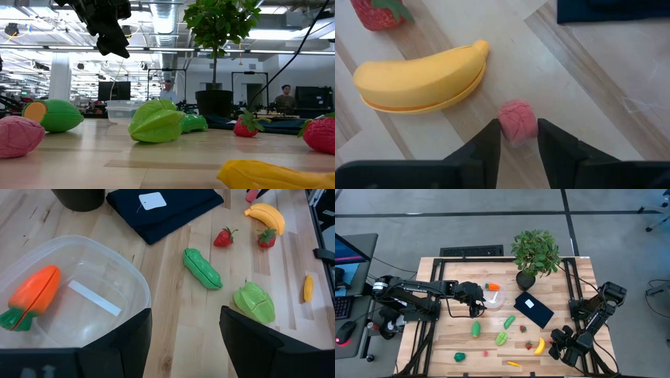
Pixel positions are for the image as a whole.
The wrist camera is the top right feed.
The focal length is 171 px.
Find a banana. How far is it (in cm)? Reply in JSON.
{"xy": [421, 79], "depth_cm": 9.8}
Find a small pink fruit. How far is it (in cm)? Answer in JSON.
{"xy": [517, 121], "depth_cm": 10.0}
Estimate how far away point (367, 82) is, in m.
0.102
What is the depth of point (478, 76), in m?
0.112
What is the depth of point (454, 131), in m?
0.127
